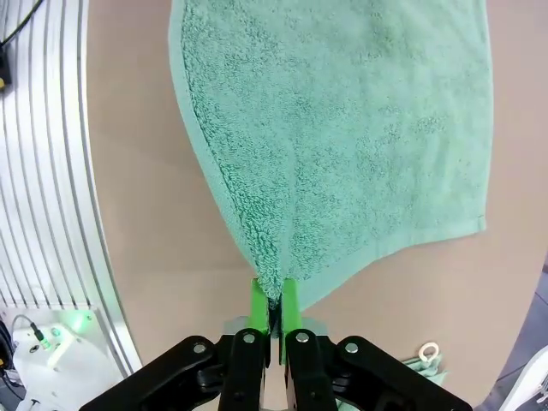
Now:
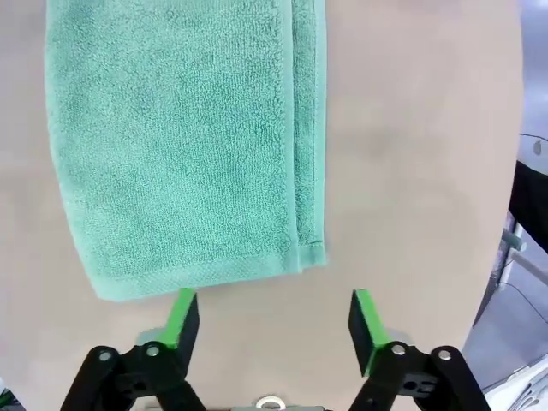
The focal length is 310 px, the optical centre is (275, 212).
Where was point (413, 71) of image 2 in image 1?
[524, 117]
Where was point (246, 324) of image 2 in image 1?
[436, 276]
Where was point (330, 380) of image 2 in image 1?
[465, 323]
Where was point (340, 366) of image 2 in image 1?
[473, 310]
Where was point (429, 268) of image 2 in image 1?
[523, 235]
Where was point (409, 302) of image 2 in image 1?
[513, 259]
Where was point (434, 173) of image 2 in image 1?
[529, 176]
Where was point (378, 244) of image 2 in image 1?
[504, 218]
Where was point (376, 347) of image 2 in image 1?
on the gripper
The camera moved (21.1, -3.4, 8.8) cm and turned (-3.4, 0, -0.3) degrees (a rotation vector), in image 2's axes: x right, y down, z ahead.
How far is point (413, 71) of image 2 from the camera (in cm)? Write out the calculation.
In image 1: (524, 117)
Lens distortion: too large to triangulate
Depth ≈ 18.2 cm
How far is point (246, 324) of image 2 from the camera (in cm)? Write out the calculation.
In image 1: (436, 276)
Lens distortion: too large to triangulate
Depth ≈ 23.8 cm
